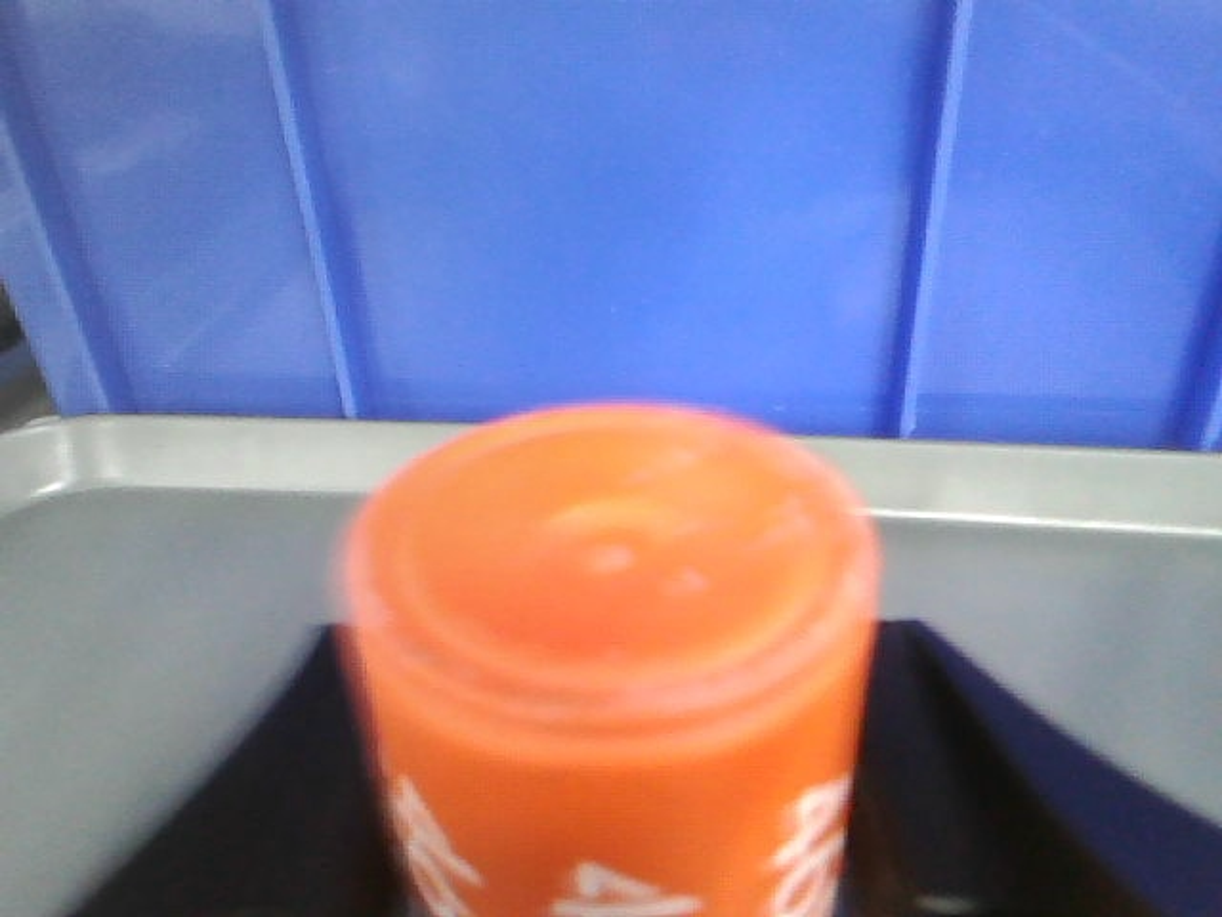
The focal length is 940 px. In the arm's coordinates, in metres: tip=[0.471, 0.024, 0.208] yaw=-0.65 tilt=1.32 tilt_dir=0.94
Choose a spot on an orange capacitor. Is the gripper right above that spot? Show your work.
Orange capacitor: at (611, 633)
Where the gripper would land: (612, 662)
Gap right in the image ≈ 0.002 m
Gap up in the image ≈ -0.030 m, ignoring height (the point only appears above the landing spot because of the viewpoint)
Image right, in the arm's axes = (cos(yaw), sin(yaw)) = (cos(-0.65), sin(-0.65)) = (0.796, -0.605)
Image up, in the arm's axes = (-sin(yaw), cos(yaw)) = (0.605, 0.796)
Move = gap right × image right + gap up × image up = 0.002 × (0.796, -0.605) + (-0.030) × (0.605, 0.796) = (-0.017, -0.025) m
Target = tip + move = (0.471, 0.024) + (-0.017, -0.025) = (0.454, -0.001) m
Length of the move = √((-0.017)² + (-0.025)²) = 0.030 m
Lined up (within 0.02 m)? 0.030 ≥ 0.02, so no
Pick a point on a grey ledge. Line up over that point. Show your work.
Grey ledge: at (174, 554)
Where the gripper would land: (612, 662)
Gap right in the image ≈ -0.104 m
Gap up in the image ≈ 0.082 m
Image right, in the arm's axes = (cos(yaw), sin(yaw)) = (cos(-0.65), sin(-0.65)) = (0.796, -0.605)
Image up, in the arm's axes = (-sin(yaw), cos(yaw)) = (0.605, 0.796)
Move = gap right × image right + gap up × image up = -0.104 × (0.796, -0.605) + 0.082 × (0.605, 0.796) = (-0.033, 0.128) m
Target = tip + move = (0.471, 0.024) + (-0.033, 0.128) = (0.438, 0.152) m
Length of the move = √((-0.033)² + 0.128²) = 0.132 m
Already lined up (within 0.02 m)? 0.132 ≥ 0.02, so no
